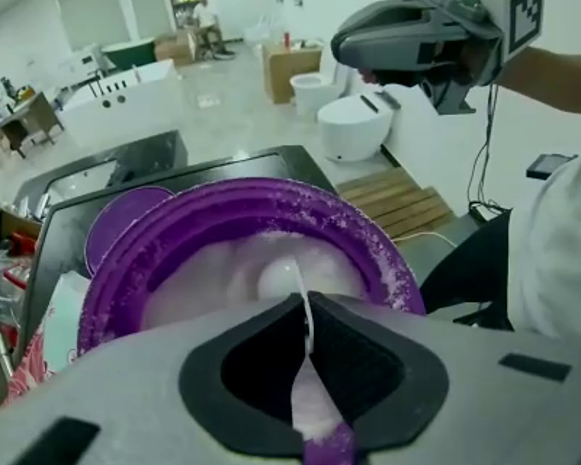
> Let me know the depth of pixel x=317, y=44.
79 inches
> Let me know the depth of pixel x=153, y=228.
5 inches
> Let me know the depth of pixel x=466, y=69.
5 inches
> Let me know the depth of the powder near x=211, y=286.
6 inches
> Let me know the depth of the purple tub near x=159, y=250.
5 inches
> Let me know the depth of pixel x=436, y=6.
4 inches
